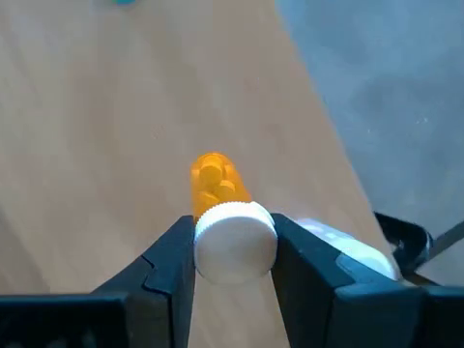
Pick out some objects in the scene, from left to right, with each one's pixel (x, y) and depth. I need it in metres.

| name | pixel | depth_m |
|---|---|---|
| white bottle | [365, 254] | 0.165 |
| black plastic part | [413, 244] | 0.334 |

